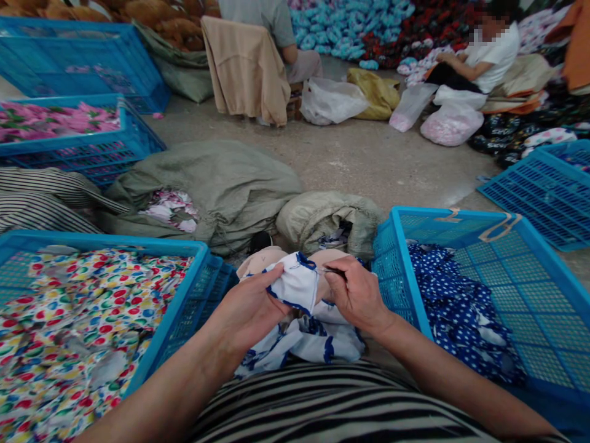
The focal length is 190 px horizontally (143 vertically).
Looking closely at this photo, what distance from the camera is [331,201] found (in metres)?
0.79

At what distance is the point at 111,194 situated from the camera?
94.1 cm

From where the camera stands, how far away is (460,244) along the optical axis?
0.83m

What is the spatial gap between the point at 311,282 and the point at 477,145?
231.6 cm

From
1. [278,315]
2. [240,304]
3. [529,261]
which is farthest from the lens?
[529,261]

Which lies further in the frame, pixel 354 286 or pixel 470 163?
pixel 470 163

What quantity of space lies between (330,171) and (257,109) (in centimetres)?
78.2

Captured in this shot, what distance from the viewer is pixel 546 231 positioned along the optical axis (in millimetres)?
1014

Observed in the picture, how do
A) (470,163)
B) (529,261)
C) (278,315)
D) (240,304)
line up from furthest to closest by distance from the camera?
(470,163) > (529,261) > (278,315) > (240,304)

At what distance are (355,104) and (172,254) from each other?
1822 mm

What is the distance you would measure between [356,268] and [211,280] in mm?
533

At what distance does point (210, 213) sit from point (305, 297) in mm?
717

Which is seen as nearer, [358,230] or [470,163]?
[358,230]

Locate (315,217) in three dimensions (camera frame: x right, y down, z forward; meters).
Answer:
(0.081, -0.022, 0.734)

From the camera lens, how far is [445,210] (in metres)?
0.60

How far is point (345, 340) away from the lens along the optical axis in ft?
0.93

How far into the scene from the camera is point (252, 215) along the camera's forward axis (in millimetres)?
900

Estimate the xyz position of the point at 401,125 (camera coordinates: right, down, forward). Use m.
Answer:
(0.980, -1.162, 1.667)

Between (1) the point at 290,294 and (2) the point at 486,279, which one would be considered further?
(2) the point at 486,279

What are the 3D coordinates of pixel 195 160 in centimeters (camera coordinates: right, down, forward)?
(-47.0, -38.7, 97.9)

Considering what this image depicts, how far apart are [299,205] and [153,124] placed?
158.9cm

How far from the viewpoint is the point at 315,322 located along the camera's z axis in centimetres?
30.9

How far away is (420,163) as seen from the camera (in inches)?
55.74
